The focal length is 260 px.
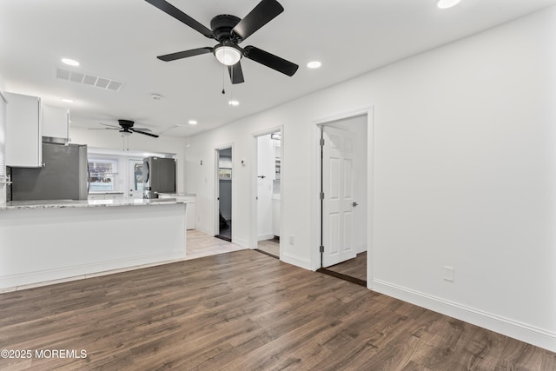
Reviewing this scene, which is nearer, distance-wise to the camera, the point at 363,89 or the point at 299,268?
the point at 363,89

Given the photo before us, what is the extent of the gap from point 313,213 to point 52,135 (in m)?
4.20

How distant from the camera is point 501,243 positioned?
7.16ft

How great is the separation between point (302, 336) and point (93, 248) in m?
3.16

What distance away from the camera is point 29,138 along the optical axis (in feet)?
11.6

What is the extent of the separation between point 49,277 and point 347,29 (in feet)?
14.6

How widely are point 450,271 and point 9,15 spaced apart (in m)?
4.39

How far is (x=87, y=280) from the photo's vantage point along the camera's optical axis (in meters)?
3.33

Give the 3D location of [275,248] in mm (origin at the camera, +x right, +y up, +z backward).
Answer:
(-42, -1207, -5031)

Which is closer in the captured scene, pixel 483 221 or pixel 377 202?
pixel 483 221

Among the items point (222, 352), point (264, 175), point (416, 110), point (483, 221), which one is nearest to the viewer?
point (222, 352)

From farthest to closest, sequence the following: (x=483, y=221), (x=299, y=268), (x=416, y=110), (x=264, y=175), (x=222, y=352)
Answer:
(x=264, y=175) > (x=299, y=268) > (x=416, y=110) > (x=483, y=221) > (x=222, y=352)

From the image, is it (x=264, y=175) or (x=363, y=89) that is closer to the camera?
(x=363, y=89)

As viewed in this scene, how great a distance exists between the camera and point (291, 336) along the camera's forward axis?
2.11m

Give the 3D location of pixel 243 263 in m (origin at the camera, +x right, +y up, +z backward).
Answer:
(-0.53, -1.22, -4.05)

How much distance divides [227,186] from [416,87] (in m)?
6.13

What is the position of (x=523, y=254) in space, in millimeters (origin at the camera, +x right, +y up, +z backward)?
(1958, -548, -2080)

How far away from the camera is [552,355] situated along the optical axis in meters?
1.89

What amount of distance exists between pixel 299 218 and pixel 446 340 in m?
2.27

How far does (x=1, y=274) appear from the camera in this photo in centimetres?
306

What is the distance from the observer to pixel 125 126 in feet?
17.6

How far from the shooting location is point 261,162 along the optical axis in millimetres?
5562

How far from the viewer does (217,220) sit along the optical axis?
241 inches
